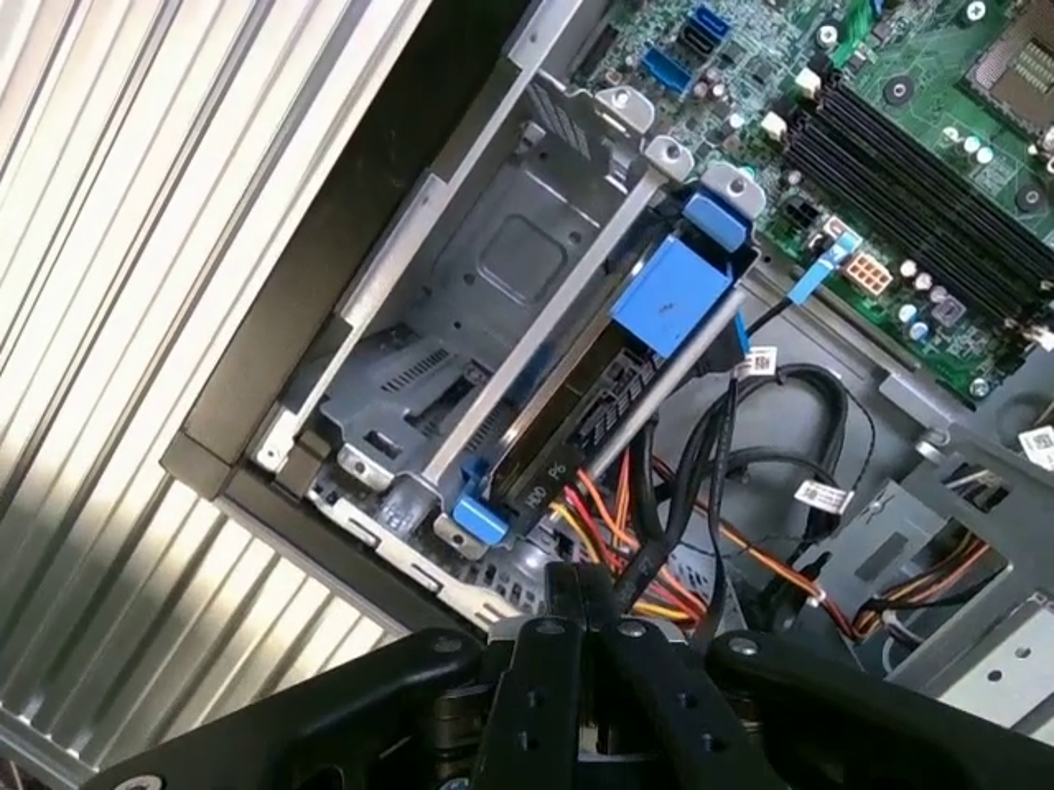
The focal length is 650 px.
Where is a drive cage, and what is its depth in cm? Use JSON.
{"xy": [496, 280], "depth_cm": 33.2}
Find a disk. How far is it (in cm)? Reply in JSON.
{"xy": [601, 387], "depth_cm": 18.5}
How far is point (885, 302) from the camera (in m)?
0.298
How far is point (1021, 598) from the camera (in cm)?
22.2
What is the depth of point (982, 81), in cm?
27.2
